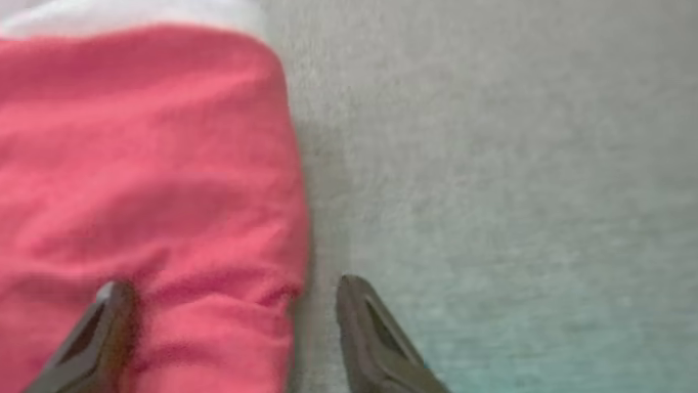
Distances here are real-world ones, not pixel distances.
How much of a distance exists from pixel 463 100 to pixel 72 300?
0.115m

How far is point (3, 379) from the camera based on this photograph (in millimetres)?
80

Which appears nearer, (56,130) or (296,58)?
(56,130)

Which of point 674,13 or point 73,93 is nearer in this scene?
point 73,93

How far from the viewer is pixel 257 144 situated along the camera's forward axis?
0.110 metres

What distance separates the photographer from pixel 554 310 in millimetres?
107

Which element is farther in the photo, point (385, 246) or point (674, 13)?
point (674, 13)

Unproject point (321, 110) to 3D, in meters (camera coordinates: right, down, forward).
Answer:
(-0.009, -0.026, 0.159)

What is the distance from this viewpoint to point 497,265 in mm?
115

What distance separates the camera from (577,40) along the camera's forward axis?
0.166m

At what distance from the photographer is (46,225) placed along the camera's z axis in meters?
0.094

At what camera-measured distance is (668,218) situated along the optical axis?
11.9 centimetres

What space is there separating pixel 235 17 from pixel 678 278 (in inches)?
4.23

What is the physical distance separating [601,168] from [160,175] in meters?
0.099

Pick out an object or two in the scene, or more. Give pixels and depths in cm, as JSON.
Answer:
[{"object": "garment", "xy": [32, 232], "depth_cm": 9.4}]

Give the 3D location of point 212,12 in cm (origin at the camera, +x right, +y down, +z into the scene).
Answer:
(-3.2, -4.4, 12.2)

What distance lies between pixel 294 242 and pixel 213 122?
0.032 meters

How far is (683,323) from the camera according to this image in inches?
4.07
